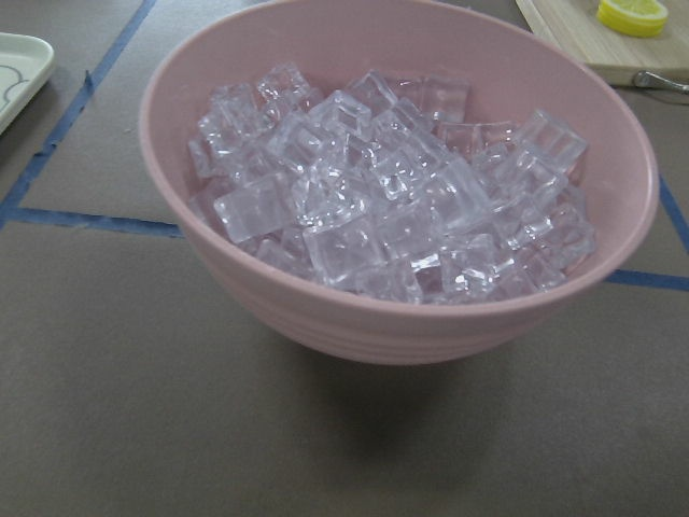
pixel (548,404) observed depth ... 23 cm
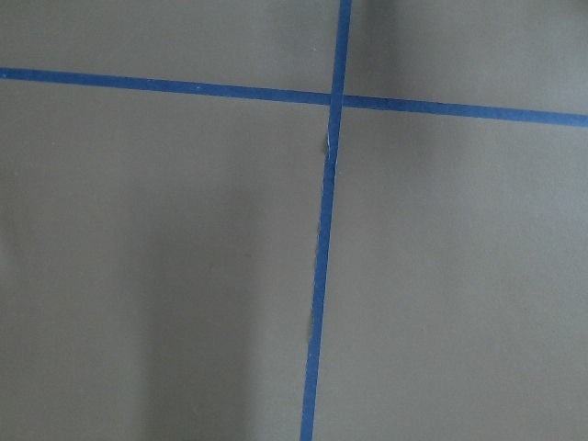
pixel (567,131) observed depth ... 36 cm
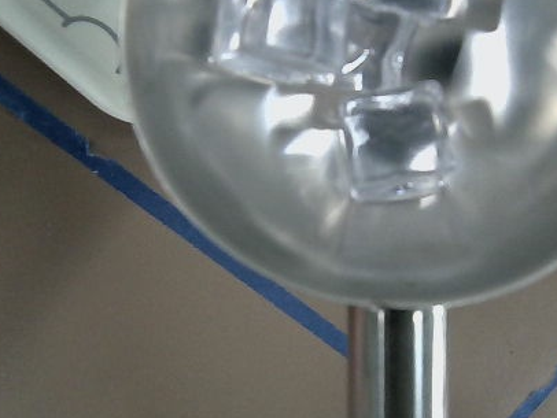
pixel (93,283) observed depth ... 29 cm
